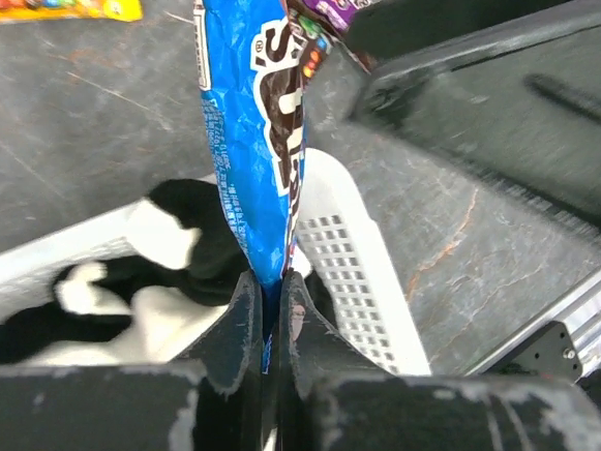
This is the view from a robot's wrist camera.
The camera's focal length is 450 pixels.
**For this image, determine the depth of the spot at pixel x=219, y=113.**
0.101 m

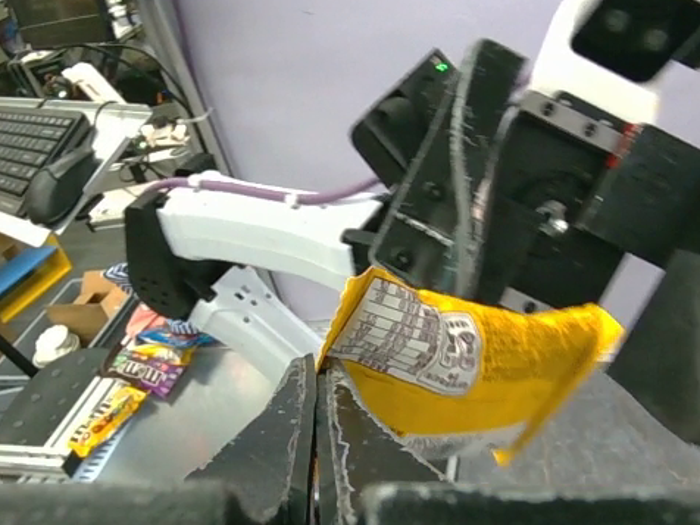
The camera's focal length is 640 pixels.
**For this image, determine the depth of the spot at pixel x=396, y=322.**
0.144 m

